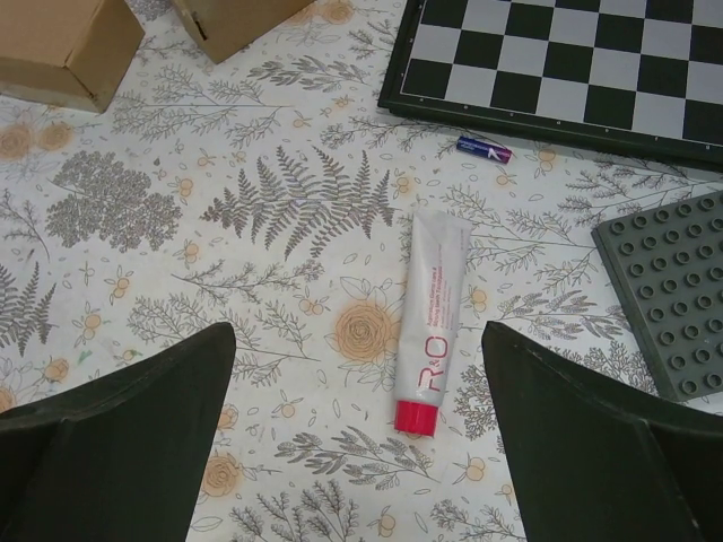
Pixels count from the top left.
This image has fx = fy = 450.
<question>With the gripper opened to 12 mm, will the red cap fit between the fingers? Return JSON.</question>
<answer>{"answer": false}</answer>
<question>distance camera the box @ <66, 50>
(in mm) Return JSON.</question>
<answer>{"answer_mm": 357}</answer>
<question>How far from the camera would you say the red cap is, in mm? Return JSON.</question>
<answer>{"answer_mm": 280}</answer>
